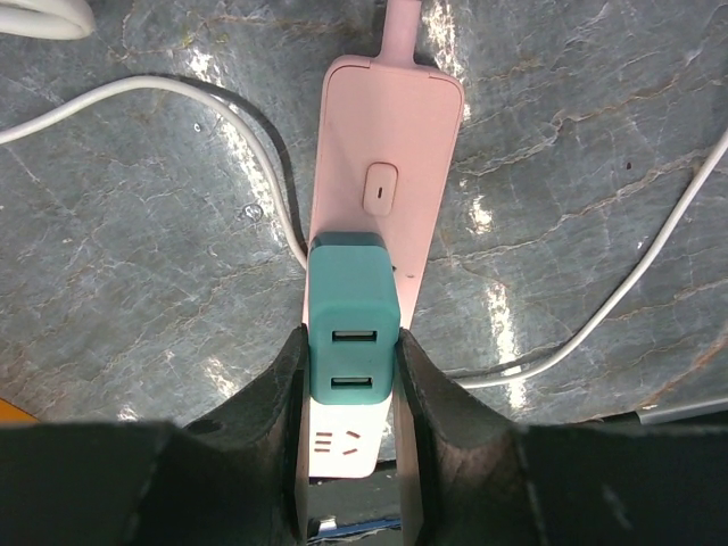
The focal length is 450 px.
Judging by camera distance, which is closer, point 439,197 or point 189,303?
point 439,197

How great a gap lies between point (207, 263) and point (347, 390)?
0.098 metres

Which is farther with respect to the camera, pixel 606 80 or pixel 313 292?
pixel 606 80

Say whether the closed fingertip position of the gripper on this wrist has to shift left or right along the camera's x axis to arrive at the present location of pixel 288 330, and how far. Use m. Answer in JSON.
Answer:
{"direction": "left", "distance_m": 0.034}

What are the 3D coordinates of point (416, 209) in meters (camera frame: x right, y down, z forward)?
(0.018, -0.021, 0.149)

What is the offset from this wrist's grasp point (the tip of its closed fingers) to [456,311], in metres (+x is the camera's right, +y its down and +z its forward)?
(0.048, -0.003, 0.066)

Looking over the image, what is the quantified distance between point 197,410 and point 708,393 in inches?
11.54

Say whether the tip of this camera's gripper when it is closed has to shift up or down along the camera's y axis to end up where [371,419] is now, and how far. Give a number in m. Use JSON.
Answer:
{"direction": "down", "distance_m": 0.049}

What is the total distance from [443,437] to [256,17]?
14.3 cm

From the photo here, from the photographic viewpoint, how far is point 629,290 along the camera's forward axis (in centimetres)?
21.1

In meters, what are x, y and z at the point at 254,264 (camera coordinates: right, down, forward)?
(-0.048, -0.004, 0.198)

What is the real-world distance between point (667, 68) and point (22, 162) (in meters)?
0.241

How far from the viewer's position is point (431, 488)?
6.0cm

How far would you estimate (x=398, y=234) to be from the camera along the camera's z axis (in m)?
0.154

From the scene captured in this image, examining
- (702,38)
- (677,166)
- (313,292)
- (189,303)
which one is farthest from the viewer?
(189,303)

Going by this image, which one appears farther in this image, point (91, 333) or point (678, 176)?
point (91, 333)

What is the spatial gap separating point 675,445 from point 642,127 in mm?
173

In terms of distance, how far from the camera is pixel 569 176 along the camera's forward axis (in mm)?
178

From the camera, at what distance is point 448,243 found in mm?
195

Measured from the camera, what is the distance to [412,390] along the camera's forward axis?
0.301ft

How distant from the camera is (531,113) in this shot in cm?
16.4

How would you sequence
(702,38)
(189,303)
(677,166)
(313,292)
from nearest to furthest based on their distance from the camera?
(313,292)
(702,38)
(677,166)
(189,303)

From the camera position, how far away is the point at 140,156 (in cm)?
16.9

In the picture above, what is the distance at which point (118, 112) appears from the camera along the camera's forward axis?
16.0cm

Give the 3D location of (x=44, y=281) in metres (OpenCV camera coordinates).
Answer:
(-0.144, 0.003, 0.200)

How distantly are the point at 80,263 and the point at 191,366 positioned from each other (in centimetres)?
7.4

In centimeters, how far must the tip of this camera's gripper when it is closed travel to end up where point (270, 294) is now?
7.2
